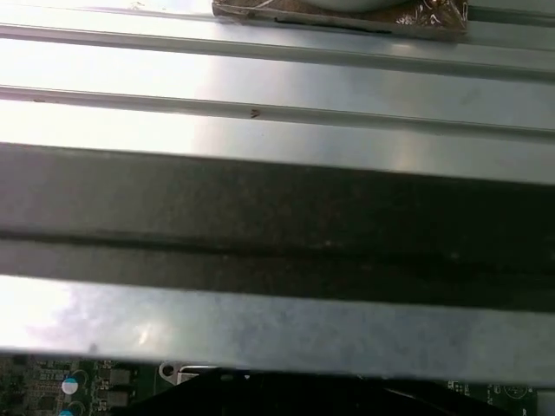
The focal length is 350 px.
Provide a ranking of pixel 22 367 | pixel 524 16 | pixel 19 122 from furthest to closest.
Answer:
pixel 524 16 > pixel 19 122 > pixel 22 367

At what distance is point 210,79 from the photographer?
0.215m

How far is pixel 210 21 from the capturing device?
0.218m

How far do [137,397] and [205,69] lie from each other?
0.621ft

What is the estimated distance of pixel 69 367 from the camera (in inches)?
6.69

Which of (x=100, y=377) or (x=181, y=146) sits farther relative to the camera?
(x=181, y=146)

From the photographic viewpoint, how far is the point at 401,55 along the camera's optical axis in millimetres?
221

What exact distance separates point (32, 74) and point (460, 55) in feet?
0.892

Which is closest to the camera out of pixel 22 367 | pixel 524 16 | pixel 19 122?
pixel 22 367

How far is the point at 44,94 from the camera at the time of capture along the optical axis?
210 mm

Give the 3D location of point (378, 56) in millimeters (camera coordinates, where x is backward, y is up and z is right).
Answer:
(-220, 100, 66)

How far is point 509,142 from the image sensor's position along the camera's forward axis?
220mm

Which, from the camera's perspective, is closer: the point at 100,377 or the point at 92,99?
the point at 100,377

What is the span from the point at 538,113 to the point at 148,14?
0.260 meters

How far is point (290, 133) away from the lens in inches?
8.45

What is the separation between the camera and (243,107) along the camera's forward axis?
216 millimetres

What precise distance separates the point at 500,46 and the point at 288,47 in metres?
0.141

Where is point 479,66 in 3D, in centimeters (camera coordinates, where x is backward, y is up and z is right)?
(-22.3, 9.6, 13.4)

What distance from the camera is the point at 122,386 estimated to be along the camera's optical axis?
0.169 metres

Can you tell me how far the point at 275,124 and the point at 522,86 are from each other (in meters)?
0.165

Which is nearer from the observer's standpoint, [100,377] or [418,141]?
[100,377]

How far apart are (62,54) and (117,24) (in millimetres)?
39

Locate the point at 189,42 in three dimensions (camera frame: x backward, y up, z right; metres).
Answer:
(-0.218, 0.108, -0.055)
